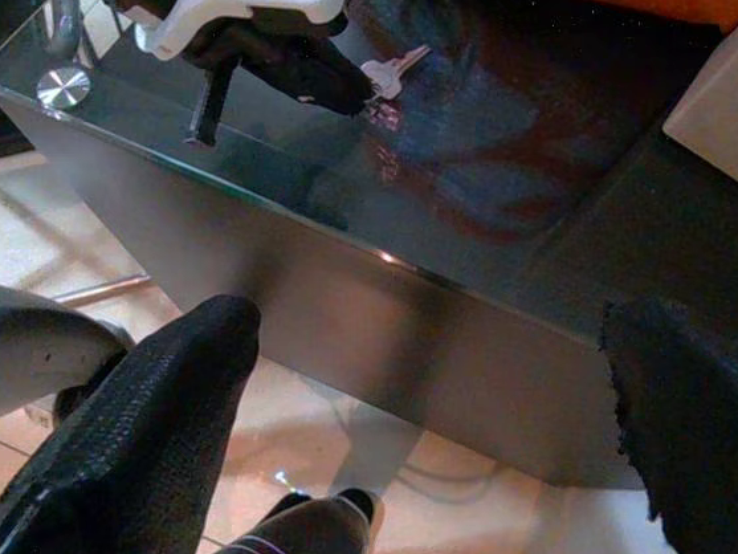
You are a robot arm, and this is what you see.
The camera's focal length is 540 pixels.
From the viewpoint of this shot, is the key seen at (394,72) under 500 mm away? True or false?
True.
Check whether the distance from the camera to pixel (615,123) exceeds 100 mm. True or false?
True.
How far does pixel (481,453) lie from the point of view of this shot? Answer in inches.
29.5
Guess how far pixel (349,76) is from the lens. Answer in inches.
11.4
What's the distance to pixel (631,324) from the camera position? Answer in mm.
89
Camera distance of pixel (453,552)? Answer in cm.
71.5
